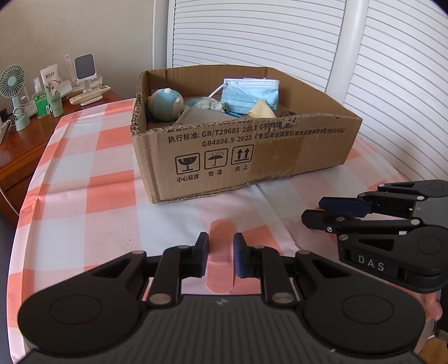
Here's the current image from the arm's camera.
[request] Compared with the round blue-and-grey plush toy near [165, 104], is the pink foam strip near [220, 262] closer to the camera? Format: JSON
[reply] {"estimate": true}
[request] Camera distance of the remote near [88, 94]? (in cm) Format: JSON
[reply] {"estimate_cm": 48.9}
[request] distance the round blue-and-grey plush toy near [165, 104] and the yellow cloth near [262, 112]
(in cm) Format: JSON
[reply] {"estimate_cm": 12.7}
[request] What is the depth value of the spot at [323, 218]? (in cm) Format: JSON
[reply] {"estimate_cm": 15.8}
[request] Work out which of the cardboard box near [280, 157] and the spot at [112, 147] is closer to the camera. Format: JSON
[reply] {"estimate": "cardboard box near [280, 157]"}
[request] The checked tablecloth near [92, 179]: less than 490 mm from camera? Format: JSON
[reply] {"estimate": true}
